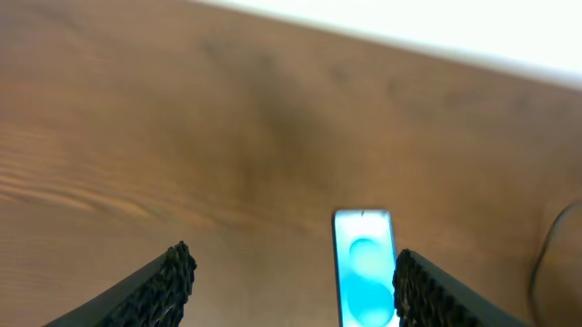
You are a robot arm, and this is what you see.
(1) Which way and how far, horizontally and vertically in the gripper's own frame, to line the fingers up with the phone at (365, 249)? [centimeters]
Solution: right 8.8 centimeters, down 17.9 centimeters
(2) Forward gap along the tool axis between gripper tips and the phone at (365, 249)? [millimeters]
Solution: 205 millimeters
